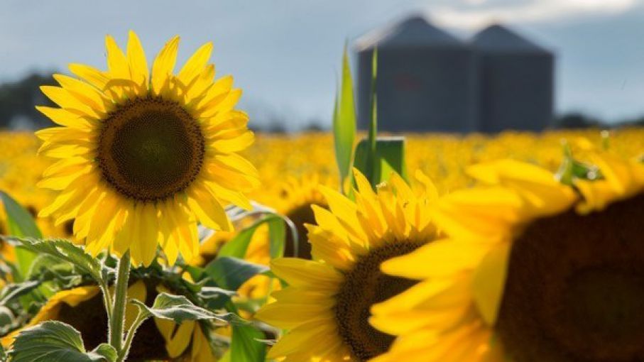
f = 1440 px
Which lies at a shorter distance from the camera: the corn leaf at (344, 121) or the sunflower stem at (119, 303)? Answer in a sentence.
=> For the corn leaf at (344, 121) versus the sunflower stem at (119, 303), closer to the camera is the sunflower stem.
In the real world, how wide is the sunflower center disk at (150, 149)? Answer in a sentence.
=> The breadth of the sunflower center disk at (150, 149) is about 0.10 metres.
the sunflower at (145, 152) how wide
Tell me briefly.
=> The width of the sunflower at (145, 152) is 0.21 metres.
